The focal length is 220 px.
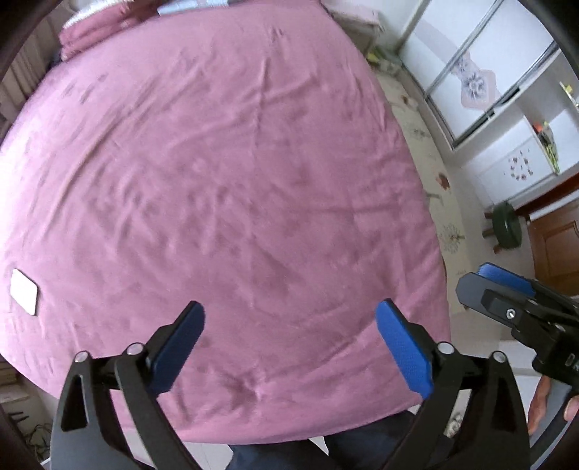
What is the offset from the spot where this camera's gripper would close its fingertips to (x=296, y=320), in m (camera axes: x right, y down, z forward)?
(0.010, 0.077, 0.174)

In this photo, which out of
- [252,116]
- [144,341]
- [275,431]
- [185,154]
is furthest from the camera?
[252,116]

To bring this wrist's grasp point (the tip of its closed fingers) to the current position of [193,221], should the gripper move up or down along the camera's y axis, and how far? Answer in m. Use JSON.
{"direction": "up", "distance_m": 0.066}

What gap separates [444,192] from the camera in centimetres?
111.9

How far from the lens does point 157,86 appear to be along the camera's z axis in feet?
1.286

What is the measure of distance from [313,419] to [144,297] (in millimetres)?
315

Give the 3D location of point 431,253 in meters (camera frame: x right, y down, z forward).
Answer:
(0.282, 0.023, 0.382)

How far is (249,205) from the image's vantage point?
13.49 inches

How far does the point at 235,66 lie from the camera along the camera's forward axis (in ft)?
1.434

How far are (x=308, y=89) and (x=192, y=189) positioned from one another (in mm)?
362

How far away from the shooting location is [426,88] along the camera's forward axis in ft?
3.897

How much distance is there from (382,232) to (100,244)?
50.1 cm

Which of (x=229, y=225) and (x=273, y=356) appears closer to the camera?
(x=273, y=356)

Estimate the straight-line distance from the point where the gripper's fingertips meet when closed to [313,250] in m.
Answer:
0.211

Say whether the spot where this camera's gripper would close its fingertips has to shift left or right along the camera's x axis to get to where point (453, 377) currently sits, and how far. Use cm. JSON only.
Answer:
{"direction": "right", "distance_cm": 5.7}

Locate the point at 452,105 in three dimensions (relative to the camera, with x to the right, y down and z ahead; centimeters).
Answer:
(113.0, -95.2, 101.7)

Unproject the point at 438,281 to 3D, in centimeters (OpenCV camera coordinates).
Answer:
(28.9, 7.8, 36.1)

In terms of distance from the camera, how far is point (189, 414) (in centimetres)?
23.7

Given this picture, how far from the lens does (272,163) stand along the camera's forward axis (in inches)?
14.57

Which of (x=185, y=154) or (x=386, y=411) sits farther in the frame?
(x=185, y=154)

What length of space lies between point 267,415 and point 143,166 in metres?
0.471

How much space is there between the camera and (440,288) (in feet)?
1.178

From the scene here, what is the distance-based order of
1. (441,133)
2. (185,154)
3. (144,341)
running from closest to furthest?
(144,341) → (185,154) → (441,133)

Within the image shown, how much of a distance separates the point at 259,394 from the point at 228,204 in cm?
29.4

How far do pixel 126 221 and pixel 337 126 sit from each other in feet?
1.480

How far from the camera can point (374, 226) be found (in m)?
0.369
